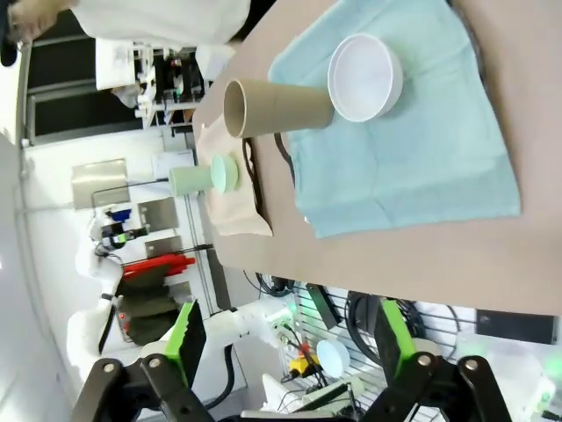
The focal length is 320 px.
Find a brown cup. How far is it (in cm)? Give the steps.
Pixel: (276, 107)
Edge pixels: (278, 83), (278, 132)
Apparent size = 132 − 83 = 49 px
Real size ≈ 7.1 cm
Depth = focal length × real size / apparent size = 320 × 7.1 / 49 = 46.4 cm
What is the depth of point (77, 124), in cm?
368.6
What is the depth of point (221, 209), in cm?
101.3
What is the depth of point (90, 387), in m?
0.080
